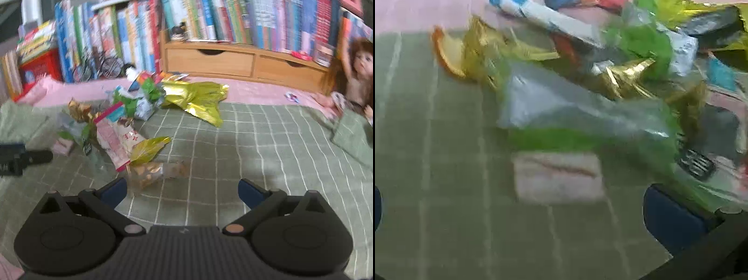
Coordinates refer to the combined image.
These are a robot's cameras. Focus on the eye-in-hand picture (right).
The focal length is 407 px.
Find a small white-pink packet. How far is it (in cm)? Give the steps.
Position in the image: (557, 176)
Edges: (558, 153), (558, 204)
Size in pixels = 204 − 153 = 51 px
True size ≈ 2.6 cm
Distance = focal length × true size ÷ size in pixels = 407 × 2.6 ÷ 51 = 20.7 cm
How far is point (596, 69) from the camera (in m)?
0.24
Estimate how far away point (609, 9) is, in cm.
37.7
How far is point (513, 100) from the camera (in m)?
0.20
